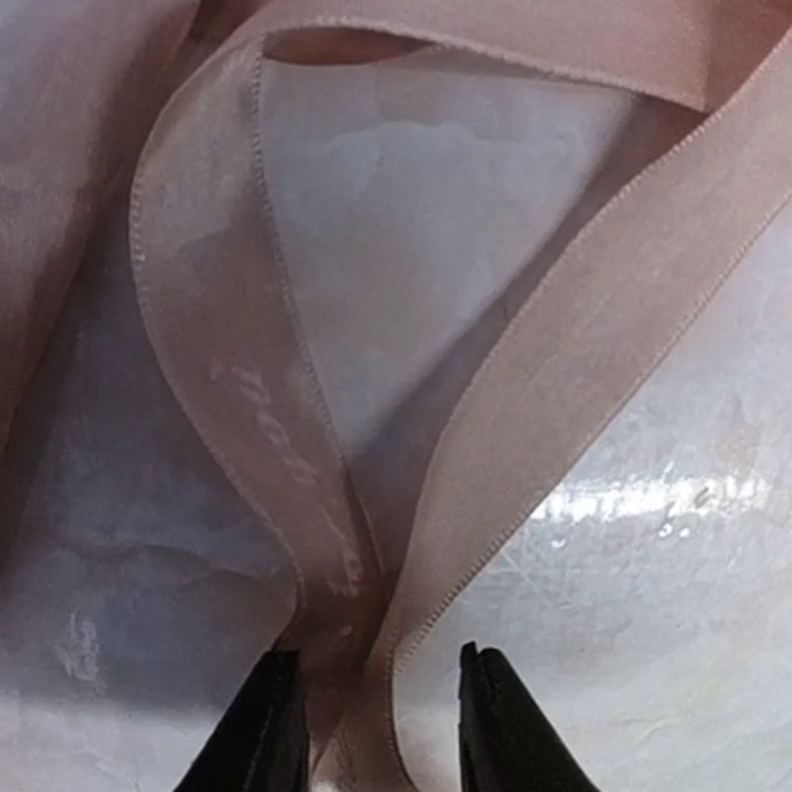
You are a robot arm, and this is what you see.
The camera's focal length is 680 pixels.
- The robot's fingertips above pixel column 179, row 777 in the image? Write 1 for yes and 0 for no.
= 1
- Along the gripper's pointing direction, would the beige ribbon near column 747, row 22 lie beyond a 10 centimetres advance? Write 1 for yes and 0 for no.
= 0
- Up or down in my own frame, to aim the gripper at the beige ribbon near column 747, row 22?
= up
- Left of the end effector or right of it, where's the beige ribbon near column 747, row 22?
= right
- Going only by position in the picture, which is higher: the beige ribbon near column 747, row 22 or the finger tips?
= the beige ribbon near column 747, row 22
